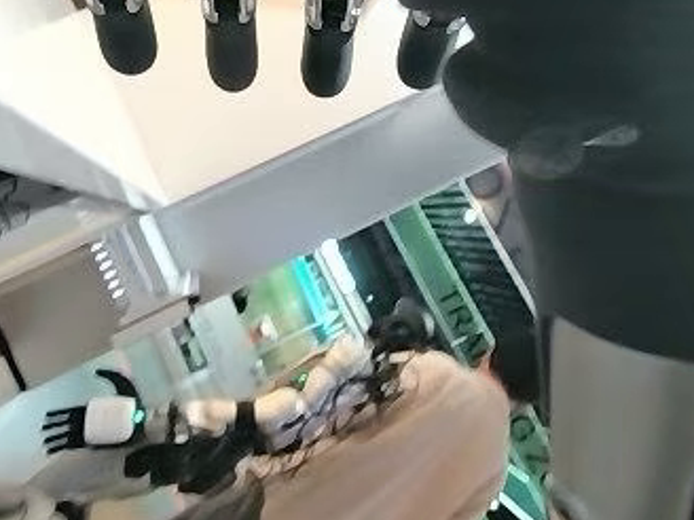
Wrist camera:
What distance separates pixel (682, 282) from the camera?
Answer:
8.4cm
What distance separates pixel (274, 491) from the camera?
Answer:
115.5cm
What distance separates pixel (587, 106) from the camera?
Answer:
7.1cm
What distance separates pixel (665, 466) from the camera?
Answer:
10.6cm
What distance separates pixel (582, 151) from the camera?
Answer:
7.6cm
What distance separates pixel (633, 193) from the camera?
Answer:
7.8cm
